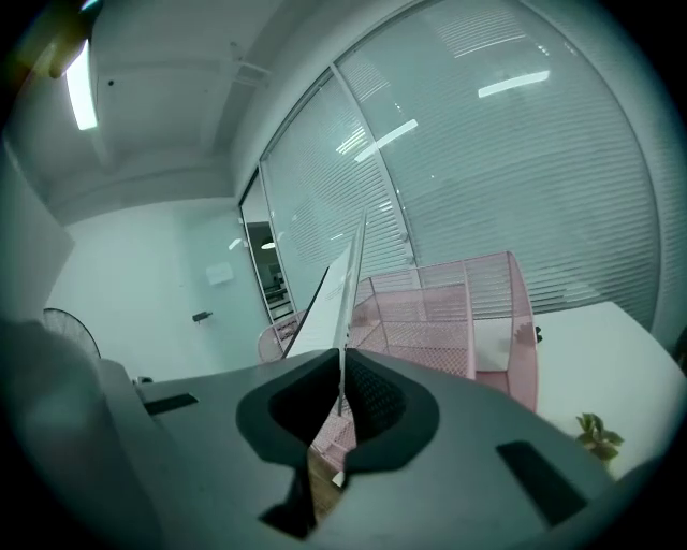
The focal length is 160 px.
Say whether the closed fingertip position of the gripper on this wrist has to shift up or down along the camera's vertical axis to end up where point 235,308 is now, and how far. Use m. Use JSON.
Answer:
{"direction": "down", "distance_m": 0.371}

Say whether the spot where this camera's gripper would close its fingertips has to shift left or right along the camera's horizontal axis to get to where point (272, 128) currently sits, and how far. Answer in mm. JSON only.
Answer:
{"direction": "left", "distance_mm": 559}

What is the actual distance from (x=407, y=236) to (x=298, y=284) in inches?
34.34

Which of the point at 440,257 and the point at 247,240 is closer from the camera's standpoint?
the point at 440,257

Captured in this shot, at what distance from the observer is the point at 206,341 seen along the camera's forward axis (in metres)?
1.36

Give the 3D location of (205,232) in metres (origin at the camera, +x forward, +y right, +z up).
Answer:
(1.472, -1.566, 0.445)

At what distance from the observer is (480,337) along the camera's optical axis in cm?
40.4

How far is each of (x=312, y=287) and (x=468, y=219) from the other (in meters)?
0.95

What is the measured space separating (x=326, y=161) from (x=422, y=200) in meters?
0.56

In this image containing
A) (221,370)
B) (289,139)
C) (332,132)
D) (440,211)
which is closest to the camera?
(440,211)

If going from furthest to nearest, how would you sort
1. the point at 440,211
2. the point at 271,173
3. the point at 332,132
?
1. the point at 271,173
2. the point at 332,132
3. the point at 440,211

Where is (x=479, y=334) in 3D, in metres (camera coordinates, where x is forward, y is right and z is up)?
(0.421, 0.442, -0.205)

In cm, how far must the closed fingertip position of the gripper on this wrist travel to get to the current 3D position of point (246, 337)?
208.0

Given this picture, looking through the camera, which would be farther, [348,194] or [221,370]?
[221,370]

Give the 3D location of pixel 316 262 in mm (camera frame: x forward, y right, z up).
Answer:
(1017, -179, 60)

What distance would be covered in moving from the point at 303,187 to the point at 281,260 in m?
0.62

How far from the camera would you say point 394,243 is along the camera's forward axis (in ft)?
2.16

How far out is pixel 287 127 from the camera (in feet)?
3.01

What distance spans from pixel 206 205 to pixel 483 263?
2454mm

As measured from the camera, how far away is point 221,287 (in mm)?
1556

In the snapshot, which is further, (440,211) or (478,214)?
(440,211)

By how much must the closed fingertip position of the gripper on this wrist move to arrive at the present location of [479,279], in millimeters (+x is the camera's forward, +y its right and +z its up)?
(361, 476, 26)

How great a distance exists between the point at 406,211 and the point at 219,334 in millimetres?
2073

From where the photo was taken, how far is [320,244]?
955 mm

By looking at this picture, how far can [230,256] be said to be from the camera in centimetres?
165.1

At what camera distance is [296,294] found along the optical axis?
4.129ft

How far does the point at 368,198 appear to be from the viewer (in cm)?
68.1
